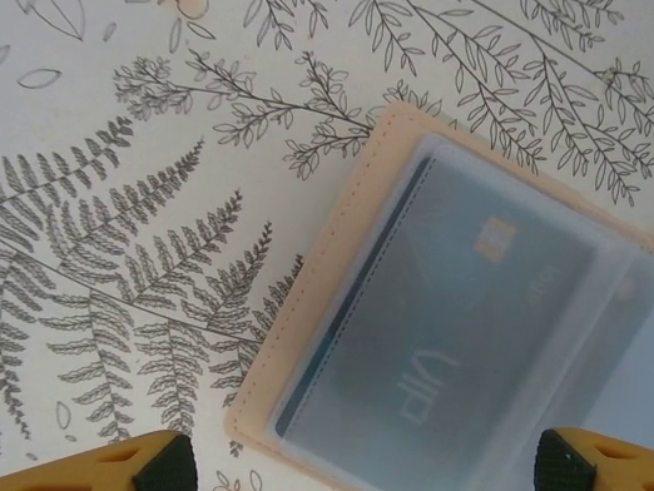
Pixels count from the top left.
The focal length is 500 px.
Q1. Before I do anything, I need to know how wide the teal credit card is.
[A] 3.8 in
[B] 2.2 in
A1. [B]

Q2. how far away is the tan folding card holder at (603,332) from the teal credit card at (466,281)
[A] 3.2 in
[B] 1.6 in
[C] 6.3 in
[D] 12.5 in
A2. [B]

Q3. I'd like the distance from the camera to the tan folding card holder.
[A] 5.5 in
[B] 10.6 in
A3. [A]

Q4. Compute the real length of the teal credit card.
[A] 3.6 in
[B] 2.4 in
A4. [A]

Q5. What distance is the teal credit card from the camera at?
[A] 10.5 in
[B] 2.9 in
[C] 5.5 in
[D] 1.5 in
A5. [C]

